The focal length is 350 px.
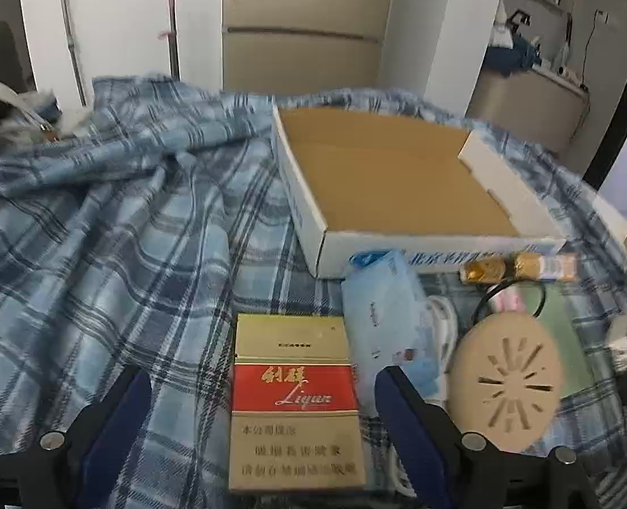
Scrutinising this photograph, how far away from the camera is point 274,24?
90.0 cm

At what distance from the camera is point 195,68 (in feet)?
4.48

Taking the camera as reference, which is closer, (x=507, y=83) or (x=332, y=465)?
(x=332, y=465)

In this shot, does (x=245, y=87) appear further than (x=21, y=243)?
Yes

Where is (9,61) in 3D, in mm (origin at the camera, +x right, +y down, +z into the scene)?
(-667, -472, 478)

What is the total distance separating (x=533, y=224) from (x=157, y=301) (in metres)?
0.33

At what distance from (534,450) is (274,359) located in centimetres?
17.2

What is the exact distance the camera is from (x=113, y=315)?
167 millimetres

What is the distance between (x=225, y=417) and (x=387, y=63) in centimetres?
171.8

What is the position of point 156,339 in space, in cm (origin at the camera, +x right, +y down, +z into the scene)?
(-8.4, 4.6, 17.1)

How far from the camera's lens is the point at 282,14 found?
2.887 ft

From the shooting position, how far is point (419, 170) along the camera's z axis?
34.9cm

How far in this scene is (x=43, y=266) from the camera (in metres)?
0.18

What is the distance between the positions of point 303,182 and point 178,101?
0.26 metres

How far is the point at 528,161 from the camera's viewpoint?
396 mm

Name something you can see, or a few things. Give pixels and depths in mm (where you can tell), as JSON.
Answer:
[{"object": "red-and-gold cigarette box", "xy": [295, 407], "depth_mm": 139}, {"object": "pale blue tissue packet", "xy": [383, 308], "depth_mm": 176}, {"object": "coiled white cable", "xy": [443, 325]}]

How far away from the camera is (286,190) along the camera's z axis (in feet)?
0.88

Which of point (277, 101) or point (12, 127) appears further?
point (277, 101)
